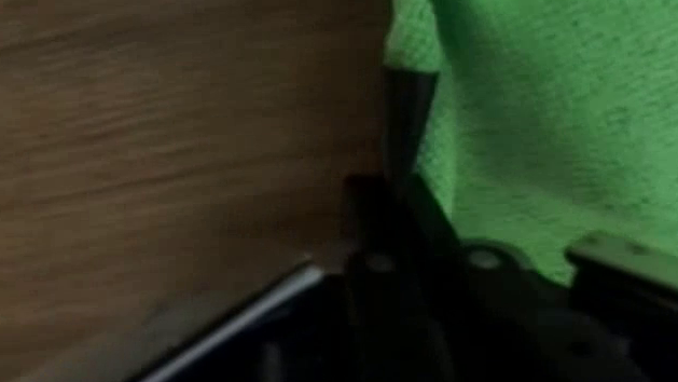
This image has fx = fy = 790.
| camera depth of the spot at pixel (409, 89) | 6.4 in. |
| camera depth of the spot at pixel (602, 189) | 7.1 in. |
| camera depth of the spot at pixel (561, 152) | 7.0 in. |
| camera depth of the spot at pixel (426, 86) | 6.4 in. |
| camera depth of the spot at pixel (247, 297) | 4.6 in. |
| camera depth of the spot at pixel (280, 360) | 4.7 in. |
